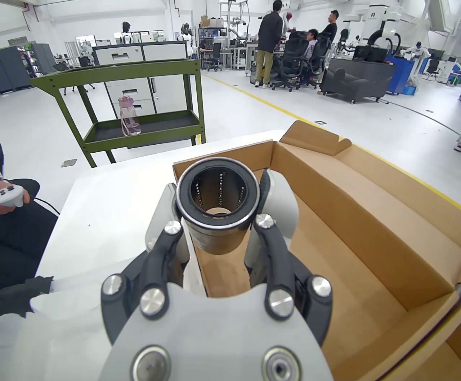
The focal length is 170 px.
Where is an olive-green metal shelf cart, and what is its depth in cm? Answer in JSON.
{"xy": [178, 119], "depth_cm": 118.5}
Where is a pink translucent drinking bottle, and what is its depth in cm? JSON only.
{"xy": [130, 126], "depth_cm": 102.7}
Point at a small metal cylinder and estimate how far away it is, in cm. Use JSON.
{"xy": [218, 191], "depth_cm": 13.2}
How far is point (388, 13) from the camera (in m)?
2.238
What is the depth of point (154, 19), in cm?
466.6
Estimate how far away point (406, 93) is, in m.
3.246
